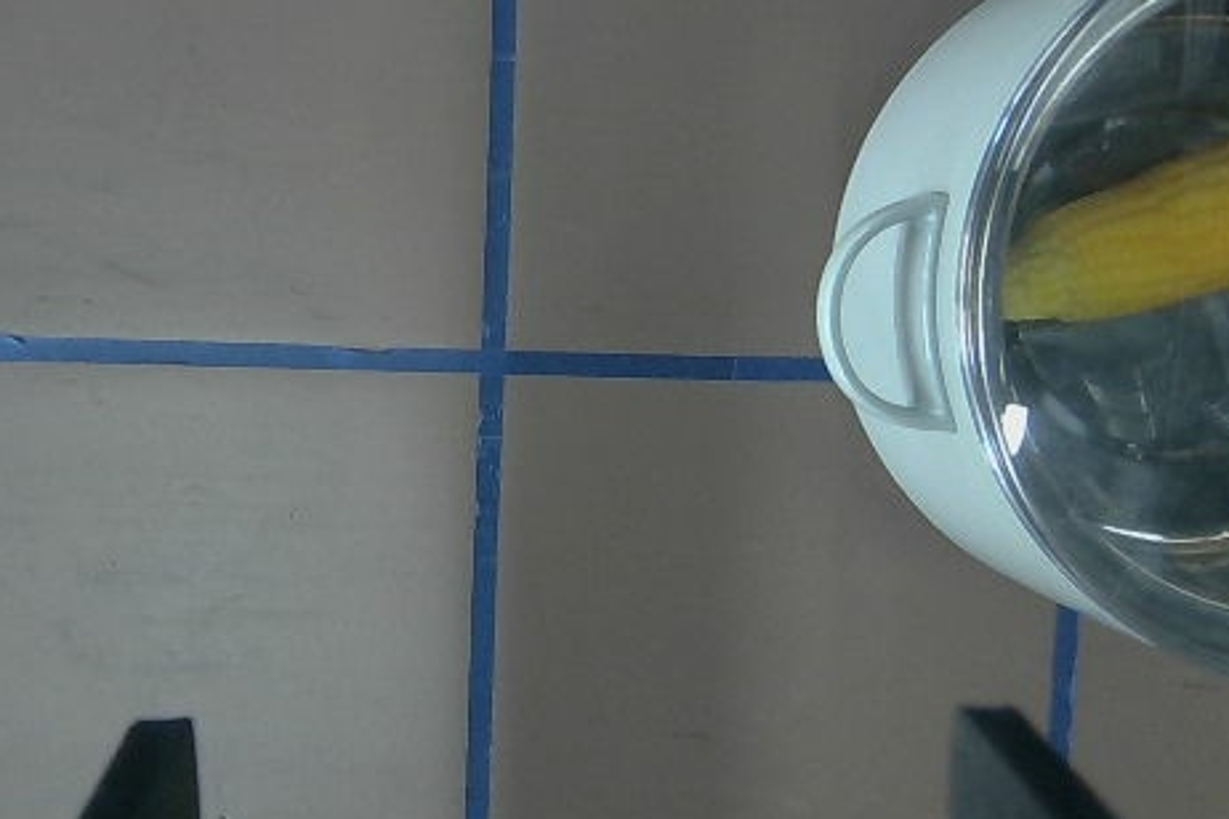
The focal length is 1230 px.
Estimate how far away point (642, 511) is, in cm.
50.0
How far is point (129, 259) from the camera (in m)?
0.49
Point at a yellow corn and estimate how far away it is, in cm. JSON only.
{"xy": [1209, 222], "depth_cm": 40.4}
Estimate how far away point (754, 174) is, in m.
0.49
